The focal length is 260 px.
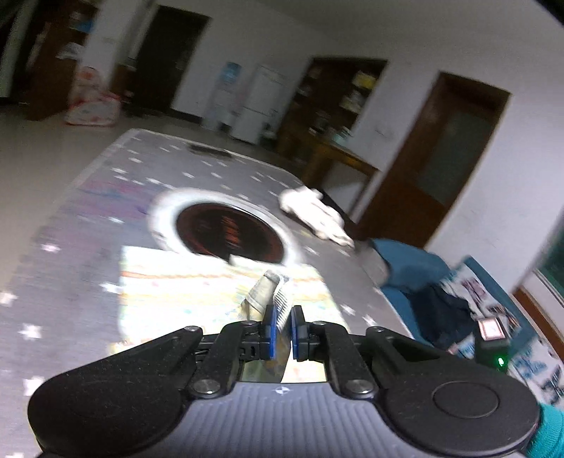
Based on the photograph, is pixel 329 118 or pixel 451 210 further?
pixel 329 118

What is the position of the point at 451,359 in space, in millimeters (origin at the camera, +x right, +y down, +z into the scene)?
(52, 35, 64)

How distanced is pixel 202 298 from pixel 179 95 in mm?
4823

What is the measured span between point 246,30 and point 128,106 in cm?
246.4

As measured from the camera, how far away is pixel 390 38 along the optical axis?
238.1cm

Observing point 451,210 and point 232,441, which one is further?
point 451,210

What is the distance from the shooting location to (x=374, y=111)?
2.616 meters

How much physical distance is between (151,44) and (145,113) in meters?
1.326

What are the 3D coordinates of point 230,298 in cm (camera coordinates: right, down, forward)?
(-7.4, 7.1, 35.4)

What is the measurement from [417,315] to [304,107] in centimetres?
415.6

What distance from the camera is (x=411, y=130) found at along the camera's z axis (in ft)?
6.992

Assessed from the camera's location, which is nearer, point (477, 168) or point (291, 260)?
point (291, 260)

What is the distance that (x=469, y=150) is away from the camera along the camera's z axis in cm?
175.4

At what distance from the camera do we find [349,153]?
90.79 inches

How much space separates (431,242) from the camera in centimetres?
186.7

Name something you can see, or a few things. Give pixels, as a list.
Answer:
- teal sleeve [546,433]

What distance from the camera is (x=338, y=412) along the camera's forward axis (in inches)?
1.99

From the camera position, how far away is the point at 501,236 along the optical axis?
1345mm
